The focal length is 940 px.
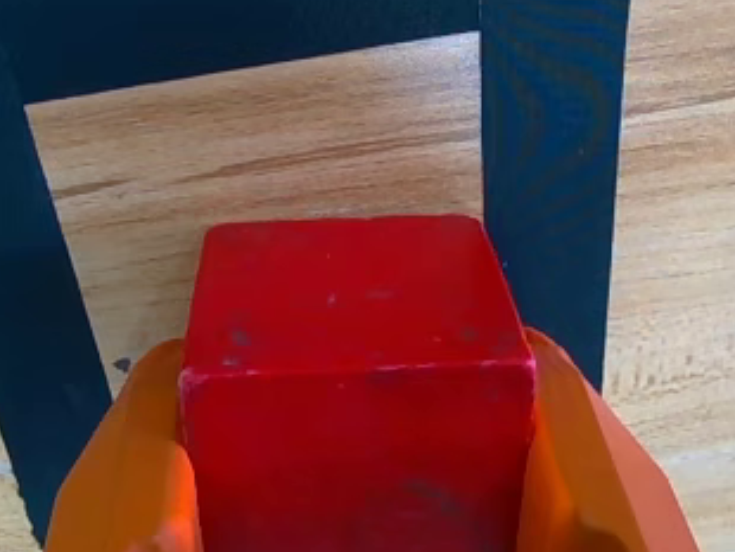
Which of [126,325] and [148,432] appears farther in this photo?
[126,325]

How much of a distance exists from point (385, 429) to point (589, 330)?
0.059m

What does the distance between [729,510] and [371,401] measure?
0.106m

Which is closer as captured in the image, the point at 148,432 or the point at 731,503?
the point at 148,432

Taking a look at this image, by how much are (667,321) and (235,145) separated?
0.076 metres

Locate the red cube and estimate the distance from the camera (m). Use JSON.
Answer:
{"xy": [352, 389], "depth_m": 0.105}

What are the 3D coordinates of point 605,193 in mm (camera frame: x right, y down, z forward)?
(35, -12, 143)

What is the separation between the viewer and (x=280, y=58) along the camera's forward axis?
0.126m

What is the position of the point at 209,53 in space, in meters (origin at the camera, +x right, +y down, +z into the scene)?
(-0.021, -0.030, 0.124)

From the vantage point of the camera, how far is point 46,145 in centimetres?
12.7

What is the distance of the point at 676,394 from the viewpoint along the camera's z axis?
16.5 centimetres

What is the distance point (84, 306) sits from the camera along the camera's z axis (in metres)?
0.140

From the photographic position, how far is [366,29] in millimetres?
126

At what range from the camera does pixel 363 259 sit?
124 millimetres

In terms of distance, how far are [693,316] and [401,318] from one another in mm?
66

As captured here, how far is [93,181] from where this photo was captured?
5.15 inches

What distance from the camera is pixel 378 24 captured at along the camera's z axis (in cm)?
12.5

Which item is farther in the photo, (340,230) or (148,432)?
(340,230)
